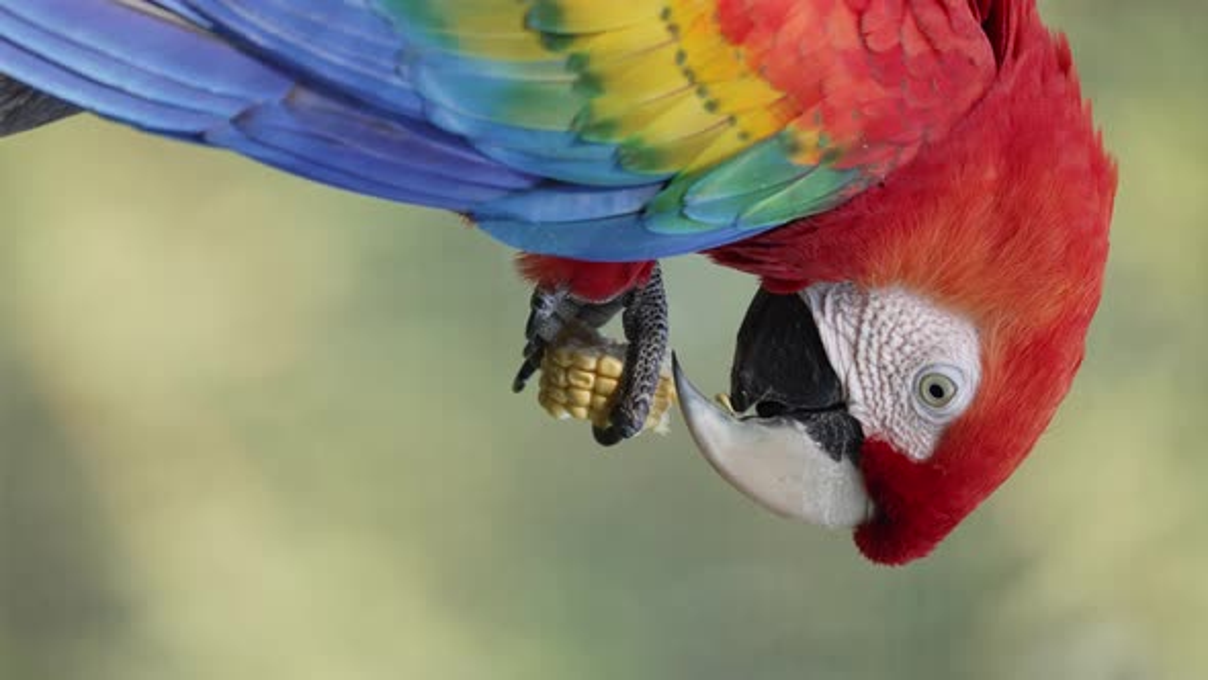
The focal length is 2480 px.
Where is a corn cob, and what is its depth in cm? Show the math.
Location: (594, 381)
Edges: (541, 365), (674, 402)
Size in pixels = √((674 − 541)² + (402 − 365)²) = 138 px
Physical size ≈ 4.0 cm
Depth = focal length × physical size / size in pixels = 2480 × 4.0 / 138 = 71.9 cm
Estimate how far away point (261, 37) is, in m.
0.608
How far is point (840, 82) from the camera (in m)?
0.649
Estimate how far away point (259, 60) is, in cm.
61.2
